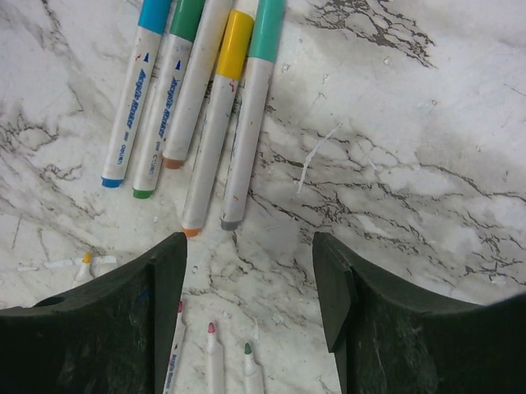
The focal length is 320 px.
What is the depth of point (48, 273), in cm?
23.6
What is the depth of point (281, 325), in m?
0.203
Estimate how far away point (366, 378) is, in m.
0.079
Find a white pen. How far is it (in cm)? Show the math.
Position in the image: (214, 16)
Opposite edges: (184, 79), (206, 86)
Size in the image = √((206 - 184)² + (86 - 79)²) = 23 px
True size ≈ 1.2 cm
Depth = focal length · true size / size in the image = 320 · 1.2 / 23 = 16.7 cm
